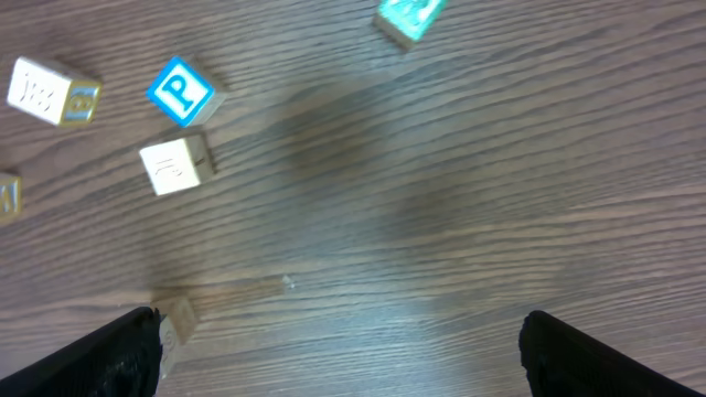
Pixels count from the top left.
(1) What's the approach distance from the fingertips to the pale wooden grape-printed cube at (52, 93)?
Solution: 14.1cm
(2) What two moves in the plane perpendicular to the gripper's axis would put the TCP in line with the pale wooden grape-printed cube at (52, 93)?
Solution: 17.5cm to the left; 4.0cm up
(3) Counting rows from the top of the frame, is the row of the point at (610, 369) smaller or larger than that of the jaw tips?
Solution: larger
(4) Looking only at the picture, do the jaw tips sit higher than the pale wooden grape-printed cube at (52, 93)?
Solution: no
